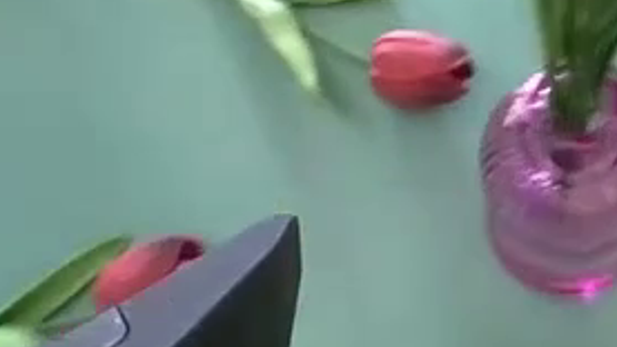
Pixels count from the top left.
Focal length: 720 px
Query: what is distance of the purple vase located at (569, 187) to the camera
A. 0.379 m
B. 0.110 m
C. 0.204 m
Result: C. 0.204 m
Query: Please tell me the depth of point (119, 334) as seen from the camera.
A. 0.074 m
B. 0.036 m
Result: A. 0.074 m
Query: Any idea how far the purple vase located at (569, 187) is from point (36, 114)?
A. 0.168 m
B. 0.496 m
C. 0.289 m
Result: C. 0.289 m
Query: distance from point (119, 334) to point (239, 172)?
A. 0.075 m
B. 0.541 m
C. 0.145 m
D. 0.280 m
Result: D. 0.280 m
